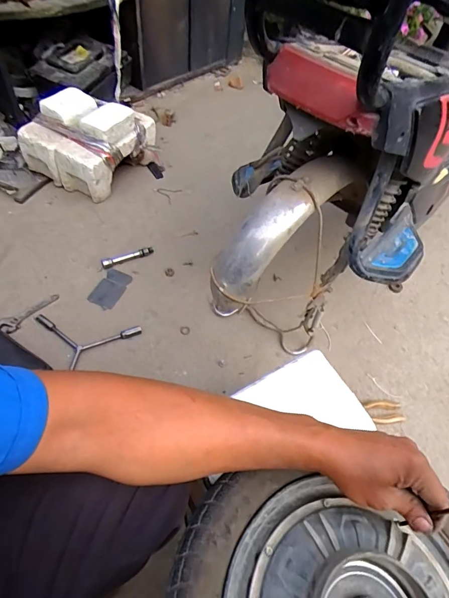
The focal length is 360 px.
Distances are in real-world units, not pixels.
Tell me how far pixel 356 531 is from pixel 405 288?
75.2 centimetres

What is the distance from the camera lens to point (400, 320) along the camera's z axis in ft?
3.06

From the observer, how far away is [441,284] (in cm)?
100.8

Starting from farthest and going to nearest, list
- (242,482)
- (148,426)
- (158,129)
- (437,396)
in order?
1. (158,129)
2. (437,396)
3. (242,482)
4. (148,426)

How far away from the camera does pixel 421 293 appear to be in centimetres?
98.3

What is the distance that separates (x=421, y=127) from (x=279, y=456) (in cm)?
40.5

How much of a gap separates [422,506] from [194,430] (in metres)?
0.23

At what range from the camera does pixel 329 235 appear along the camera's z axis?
103.4cm

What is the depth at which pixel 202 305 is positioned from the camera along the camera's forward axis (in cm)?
89.5

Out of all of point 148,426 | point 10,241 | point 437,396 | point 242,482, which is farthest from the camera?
point 10,241

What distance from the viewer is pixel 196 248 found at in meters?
1.02

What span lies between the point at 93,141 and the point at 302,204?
71.6 cm

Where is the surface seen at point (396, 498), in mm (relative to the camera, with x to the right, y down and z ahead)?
(163, 189, 345)

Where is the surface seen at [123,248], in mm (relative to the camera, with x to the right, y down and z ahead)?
(-265, -133, 957)

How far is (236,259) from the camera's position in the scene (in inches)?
22.10

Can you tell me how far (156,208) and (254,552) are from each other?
0.93 meters

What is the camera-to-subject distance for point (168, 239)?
1027 millimetres

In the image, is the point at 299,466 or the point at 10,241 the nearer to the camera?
the point at 299,466

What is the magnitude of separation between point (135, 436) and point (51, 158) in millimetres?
937

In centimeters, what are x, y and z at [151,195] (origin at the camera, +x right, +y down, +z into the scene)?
(-22.9, -32.3, 113.7)

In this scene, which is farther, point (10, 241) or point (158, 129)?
point (158, 129)

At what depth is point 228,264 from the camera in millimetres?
575

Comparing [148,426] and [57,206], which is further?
[57,206]
